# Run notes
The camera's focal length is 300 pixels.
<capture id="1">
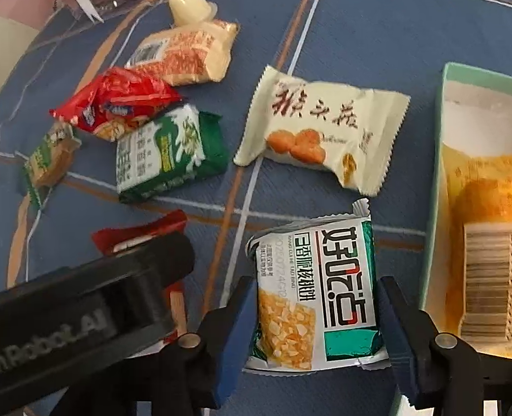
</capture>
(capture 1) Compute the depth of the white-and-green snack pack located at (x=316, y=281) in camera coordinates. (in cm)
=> 11
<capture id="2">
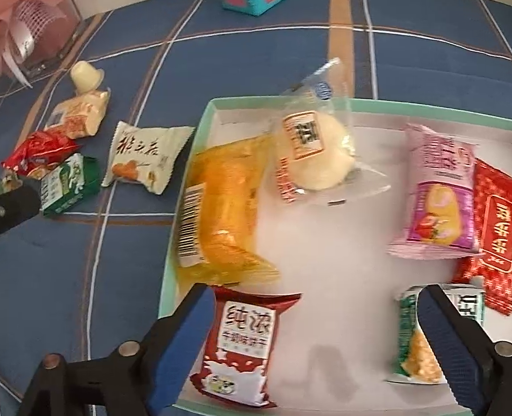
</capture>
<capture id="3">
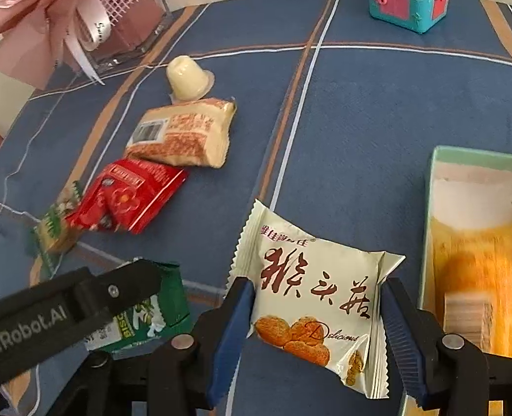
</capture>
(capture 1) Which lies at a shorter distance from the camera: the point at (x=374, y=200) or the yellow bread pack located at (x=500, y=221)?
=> yellow bread pack located at (x=500, y=221)
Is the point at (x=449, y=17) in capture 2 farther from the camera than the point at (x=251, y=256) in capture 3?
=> Yep.
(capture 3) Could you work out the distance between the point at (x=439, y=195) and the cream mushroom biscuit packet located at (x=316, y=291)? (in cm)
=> 10
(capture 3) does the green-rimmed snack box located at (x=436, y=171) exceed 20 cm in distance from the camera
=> Nope.
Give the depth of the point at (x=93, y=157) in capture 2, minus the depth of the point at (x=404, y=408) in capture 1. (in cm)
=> 17
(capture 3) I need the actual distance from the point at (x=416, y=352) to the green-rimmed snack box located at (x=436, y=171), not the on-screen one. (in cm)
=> 13
